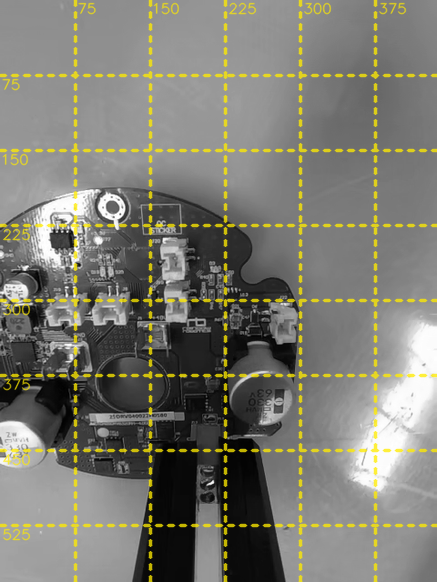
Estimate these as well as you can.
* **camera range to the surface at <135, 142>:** 3.7 inches
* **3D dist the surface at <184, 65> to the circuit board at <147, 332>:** 2.7 inches
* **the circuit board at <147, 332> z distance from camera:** 3.7 inches
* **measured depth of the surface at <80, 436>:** 4.1 inches
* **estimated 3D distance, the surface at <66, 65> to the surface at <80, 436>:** 4.0 inches
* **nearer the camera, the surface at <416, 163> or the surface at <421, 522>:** the surface at <416, 163>
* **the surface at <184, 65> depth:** 3.6 inches
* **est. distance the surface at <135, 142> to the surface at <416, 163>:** 3.0 inches
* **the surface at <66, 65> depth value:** 3.6 inches
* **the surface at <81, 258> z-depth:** 3.5 inches
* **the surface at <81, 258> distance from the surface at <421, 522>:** 5.4 inches
